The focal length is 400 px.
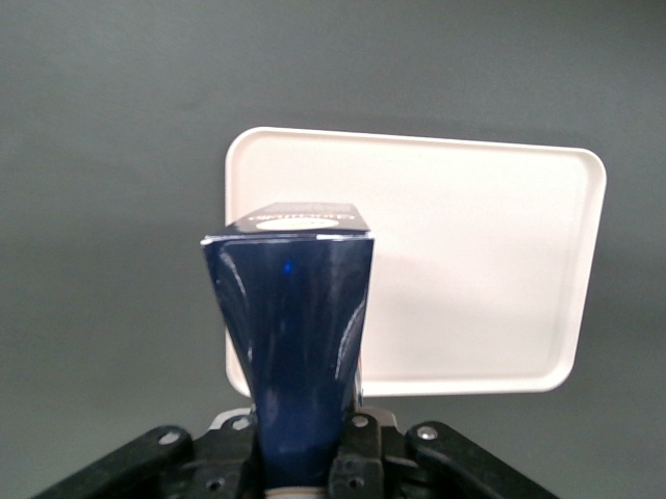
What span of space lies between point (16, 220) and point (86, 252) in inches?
2.48

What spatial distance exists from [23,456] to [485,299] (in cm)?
49.9

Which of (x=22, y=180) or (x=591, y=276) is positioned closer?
(x=22, y=180)

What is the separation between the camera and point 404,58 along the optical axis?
0.372 m

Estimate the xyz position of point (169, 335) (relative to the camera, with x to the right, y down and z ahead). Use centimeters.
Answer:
(-16.5, 7.9, 39.7)

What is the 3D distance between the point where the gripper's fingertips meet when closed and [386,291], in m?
0.261

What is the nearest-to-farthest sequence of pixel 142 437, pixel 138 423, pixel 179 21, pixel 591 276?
pixel 142 437 → pixel 179 21 → pixel 138 423 → pixel 591 276

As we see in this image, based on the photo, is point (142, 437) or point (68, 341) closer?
point (142, 437)

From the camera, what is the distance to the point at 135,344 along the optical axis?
39.5cm

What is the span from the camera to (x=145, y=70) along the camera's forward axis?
347 millimetres

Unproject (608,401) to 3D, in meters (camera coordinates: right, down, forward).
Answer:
(0.326, 0.176, 0.481)

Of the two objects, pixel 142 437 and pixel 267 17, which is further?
pixel 267 17

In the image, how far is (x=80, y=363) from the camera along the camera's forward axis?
39.2 cm

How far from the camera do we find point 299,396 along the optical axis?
0.361 ft

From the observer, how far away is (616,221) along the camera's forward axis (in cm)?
43.3

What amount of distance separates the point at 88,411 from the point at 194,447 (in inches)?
14.65

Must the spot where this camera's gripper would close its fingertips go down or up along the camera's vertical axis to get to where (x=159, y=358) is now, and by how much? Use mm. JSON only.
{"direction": "down", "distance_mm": 51}

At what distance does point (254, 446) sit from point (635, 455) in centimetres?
59.5

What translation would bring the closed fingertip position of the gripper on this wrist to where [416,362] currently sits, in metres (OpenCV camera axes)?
(0.100, 0.064, 0.274)

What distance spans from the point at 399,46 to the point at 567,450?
1.641 feet

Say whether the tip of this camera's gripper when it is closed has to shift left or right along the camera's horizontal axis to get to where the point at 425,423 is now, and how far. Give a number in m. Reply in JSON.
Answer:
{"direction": "right", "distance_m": 0.037}

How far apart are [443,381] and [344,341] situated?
14.77 inches

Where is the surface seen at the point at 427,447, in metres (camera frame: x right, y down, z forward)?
(0.023, 0.049, 0.102)

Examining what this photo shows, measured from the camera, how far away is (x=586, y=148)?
1.350ft

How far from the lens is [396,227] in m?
0.402

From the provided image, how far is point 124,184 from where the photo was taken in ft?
1.192

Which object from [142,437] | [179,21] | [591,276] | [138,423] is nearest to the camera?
[142,437]
